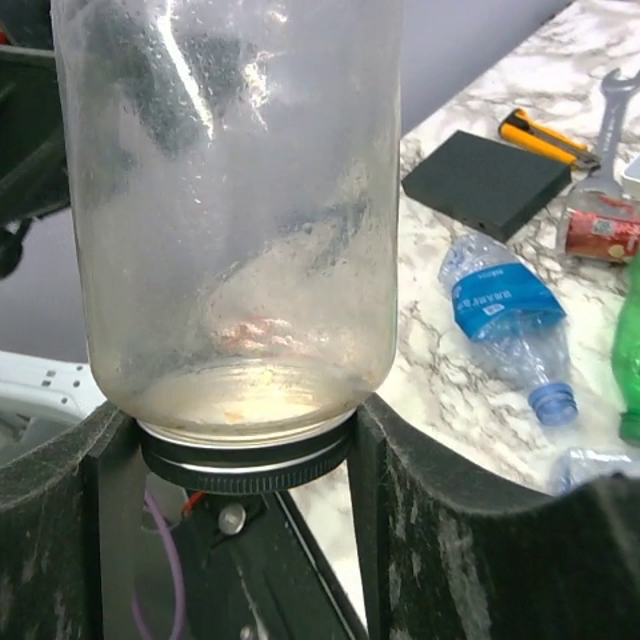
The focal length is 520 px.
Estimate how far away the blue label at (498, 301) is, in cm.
47.1
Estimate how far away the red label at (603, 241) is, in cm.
46.0
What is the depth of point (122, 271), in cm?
10.4
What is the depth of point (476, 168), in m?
0.59
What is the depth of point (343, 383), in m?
0.11
